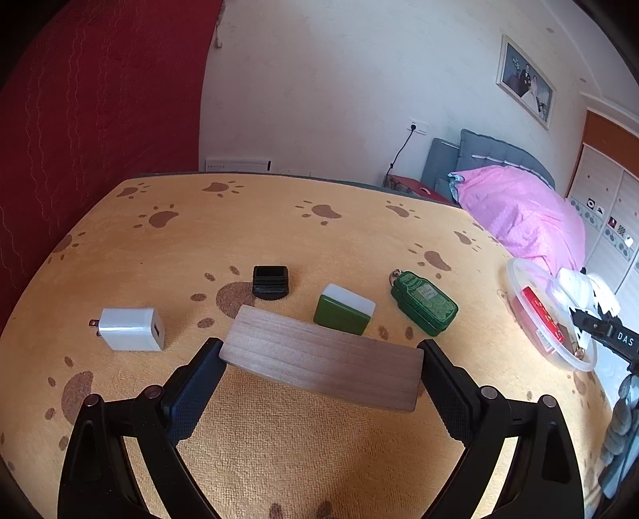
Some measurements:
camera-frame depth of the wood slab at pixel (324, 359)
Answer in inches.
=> 4.0 in
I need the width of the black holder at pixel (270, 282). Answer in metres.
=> 0.029 m
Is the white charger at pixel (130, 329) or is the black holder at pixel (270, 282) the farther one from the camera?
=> the black holder
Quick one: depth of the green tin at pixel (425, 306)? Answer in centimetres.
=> 20.0 cm
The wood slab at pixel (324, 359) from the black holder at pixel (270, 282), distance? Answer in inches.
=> 3.9 in
